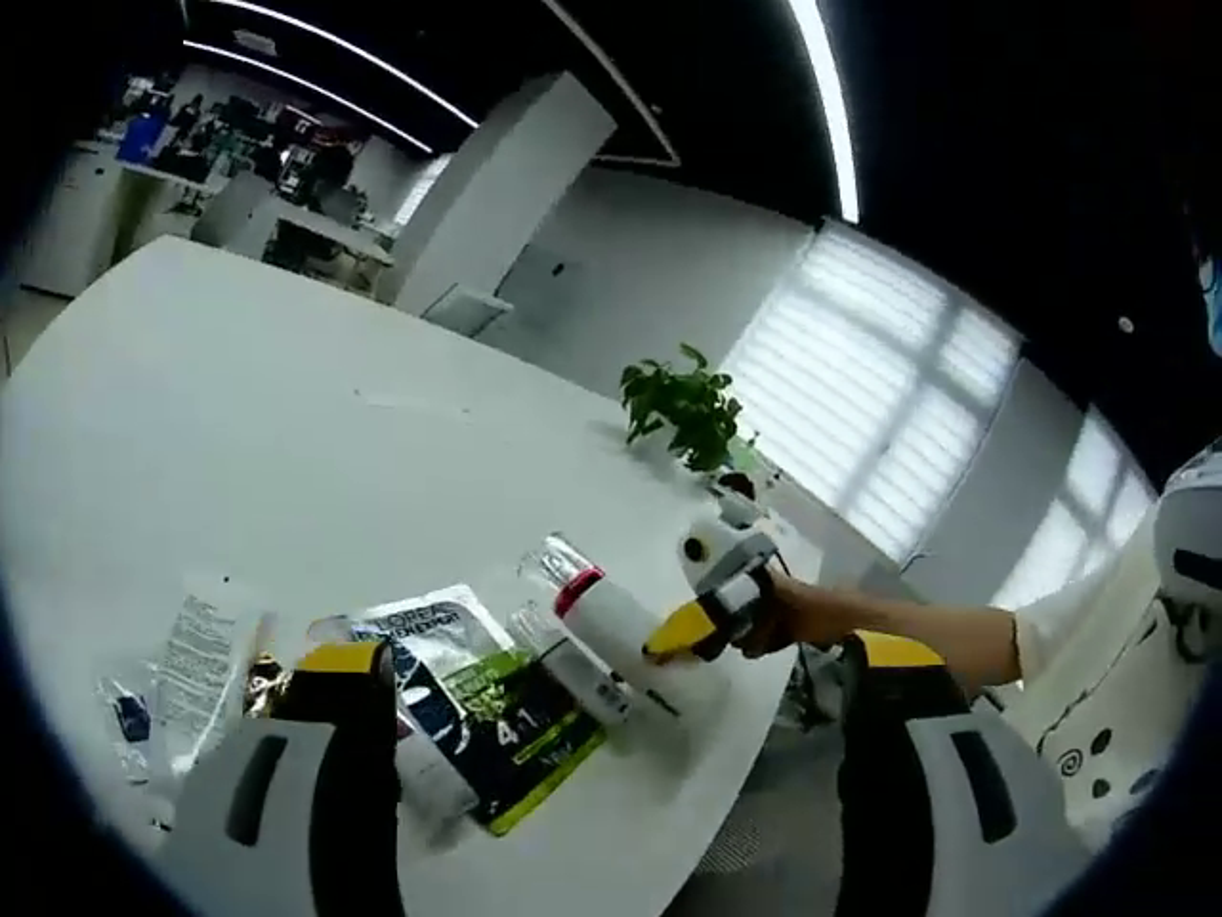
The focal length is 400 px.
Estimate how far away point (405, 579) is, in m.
0.257
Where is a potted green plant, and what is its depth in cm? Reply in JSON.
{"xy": [663, 396], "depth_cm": 107.1}
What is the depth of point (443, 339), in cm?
95.2
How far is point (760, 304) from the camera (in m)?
2.531
